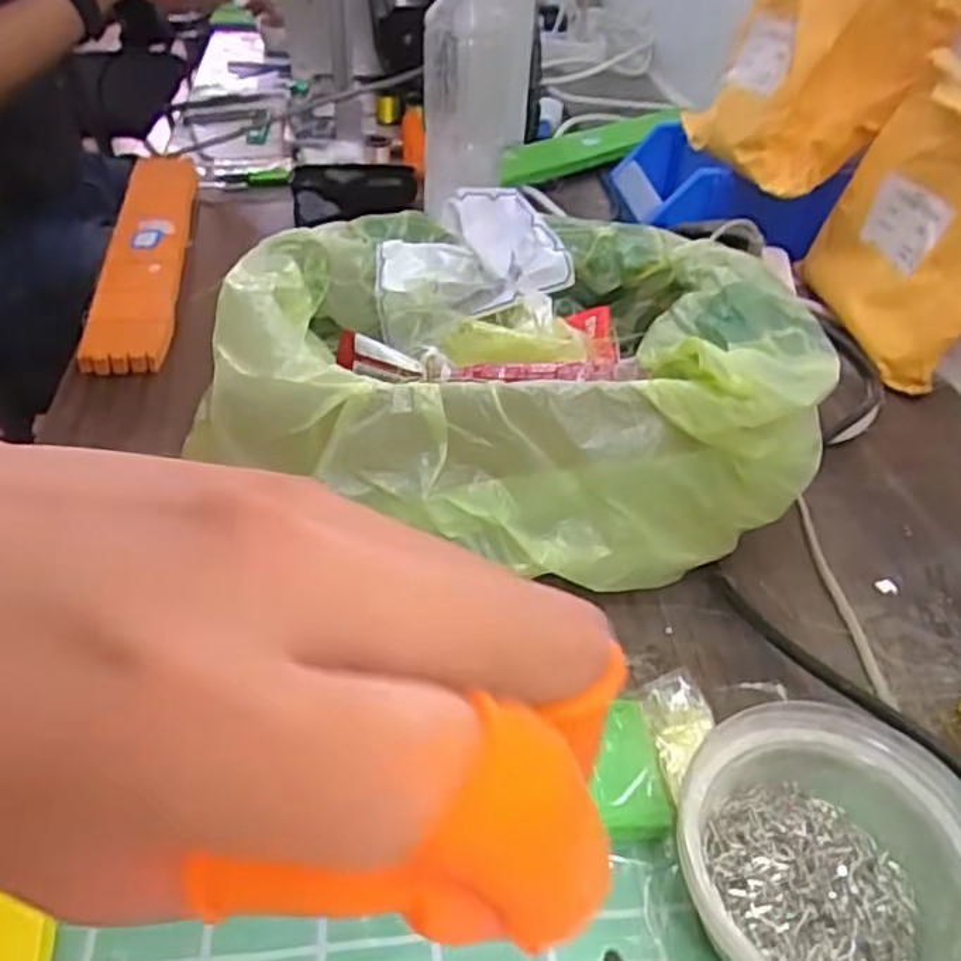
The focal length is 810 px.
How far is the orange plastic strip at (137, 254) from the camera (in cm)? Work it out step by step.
Edges: (178, 158), (115, 375)
Actual span: about 18.6 cm
Span in the image = sqrt((178 - 115)^2 + (375 - 158)^2) = 226 px
Depth = focal length * actual span / span in the image = 810 * 18.6 / 226 = 66.7 cm
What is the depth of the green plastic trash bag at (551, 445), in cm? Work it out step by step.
Edges: (214, 314), (819, 458)
Actual span: about 31.9 cm
Span in the image = sqrt((819 - 214)^2 + (458 - 314)^2) = 622 px
Depth = focal length * actual span / span in the image = 810 * 31.9 / 622 = 41.5 cm
